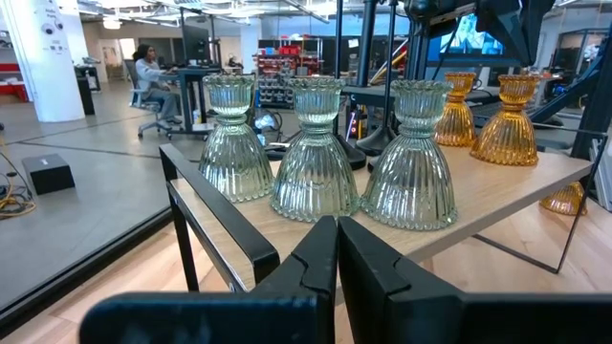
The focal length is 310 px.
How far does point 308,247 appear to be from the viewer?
0.259 ft

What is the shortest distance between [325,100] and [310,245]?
0.428ft

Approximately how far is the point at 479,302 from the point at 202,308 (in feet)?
0.105

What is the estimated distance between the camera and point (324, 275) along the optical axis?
0.212ft

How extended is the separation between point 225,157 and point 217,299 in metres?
0.199

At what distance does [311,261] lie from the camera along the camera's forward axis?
7.1 centimetres

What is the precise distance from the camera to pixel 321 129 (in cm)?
20.1

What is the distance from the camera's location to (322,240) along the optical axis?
85 millimetres

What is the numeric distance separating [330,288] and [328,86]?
0.151 m

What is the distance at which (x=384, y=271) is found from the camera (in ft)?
0.218

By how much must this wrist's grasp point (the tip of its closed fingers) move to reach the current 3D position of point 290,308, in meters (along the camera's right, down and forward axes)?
(-0.012, -0.004, -0.074)

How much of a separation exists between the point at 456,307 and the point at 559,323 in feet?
0.039

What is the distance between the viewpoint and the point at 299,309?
1.38 inches

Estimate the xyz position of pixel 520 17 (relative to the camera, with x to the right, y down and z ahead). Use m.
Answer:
(0.220, -0.163, 0.317)

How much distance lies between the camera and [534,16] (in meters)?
0.317

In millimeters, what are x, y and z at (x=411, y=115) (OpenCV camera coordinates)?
(68, -39, 203)

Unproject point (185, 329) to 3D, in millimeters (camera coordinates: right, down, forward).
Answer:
(-14, 18, 36)

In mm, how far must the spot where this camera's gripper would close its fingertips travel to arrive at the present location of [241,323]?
76

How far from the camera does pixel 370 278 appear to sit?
0.068 meters

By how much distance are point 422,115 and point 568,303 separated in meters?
0.176
